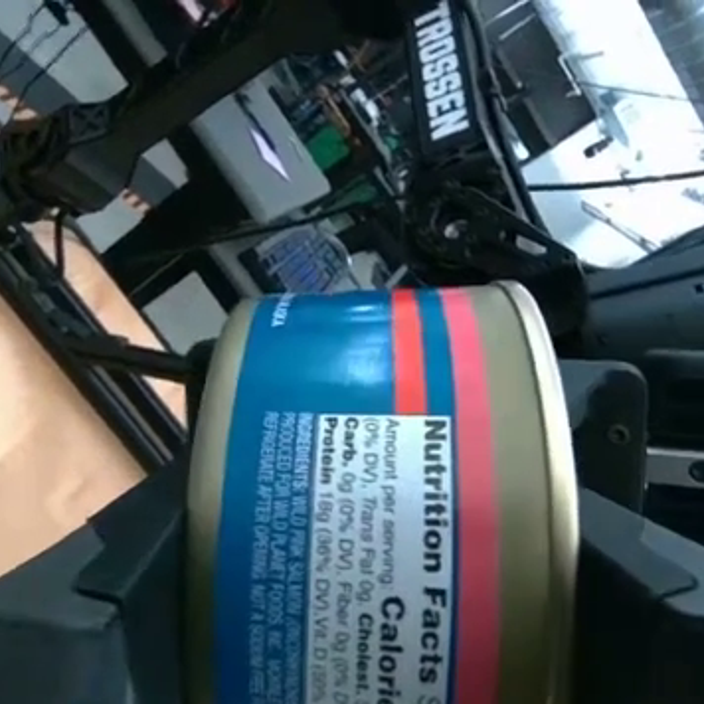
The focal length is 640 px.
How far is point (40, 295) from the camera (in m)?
0.603
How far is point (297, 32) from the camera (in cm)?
43.3
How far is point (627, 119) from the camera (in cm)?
405.5
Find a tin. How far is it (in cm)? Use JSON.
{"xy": [380, 550], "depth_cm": 7.2}
